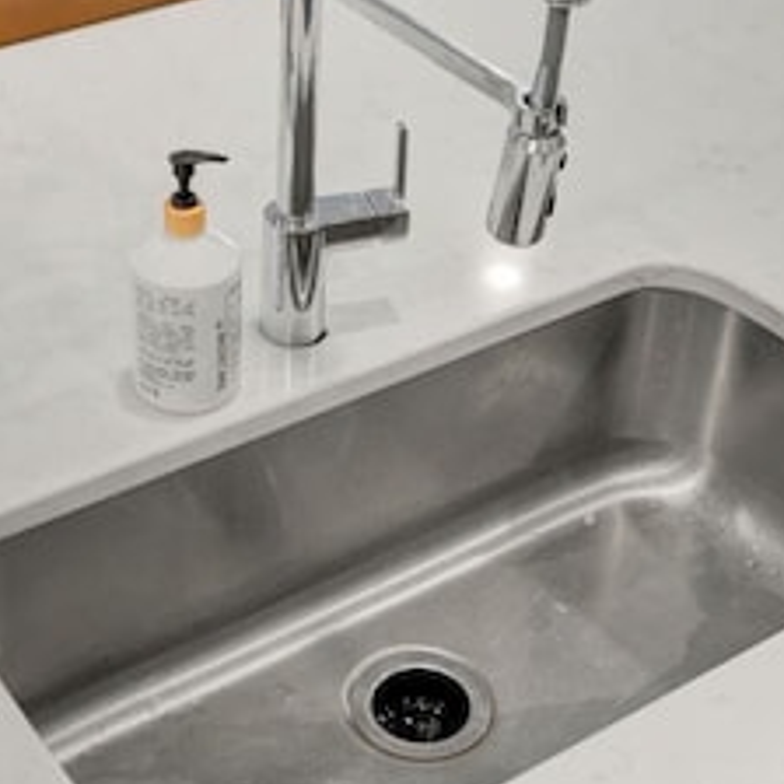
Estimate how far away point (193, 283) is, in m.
1.185
